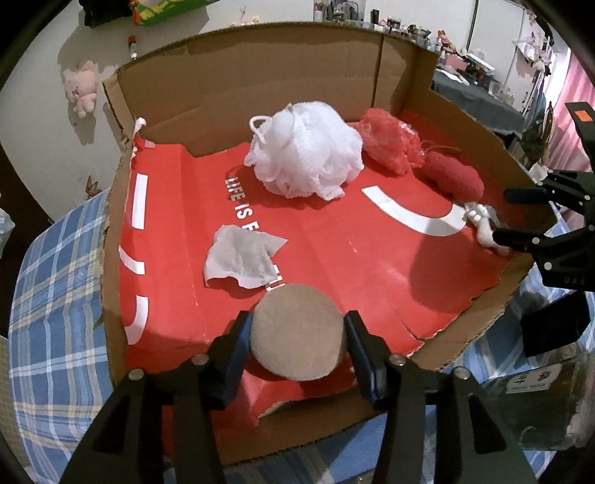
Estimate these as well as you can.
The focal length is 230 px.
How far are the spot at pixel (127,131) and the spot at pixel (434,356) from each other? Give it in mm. 274mm
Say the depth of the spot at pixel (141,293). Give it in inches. 4.3in
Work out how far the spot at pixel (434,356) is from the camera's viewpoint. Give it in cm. 9.8cm
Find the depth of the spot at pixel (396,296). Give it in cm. 14.5cm
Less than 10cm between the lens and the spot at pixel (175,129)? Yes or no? No
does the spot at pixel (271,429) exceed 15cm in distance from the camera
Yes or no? No
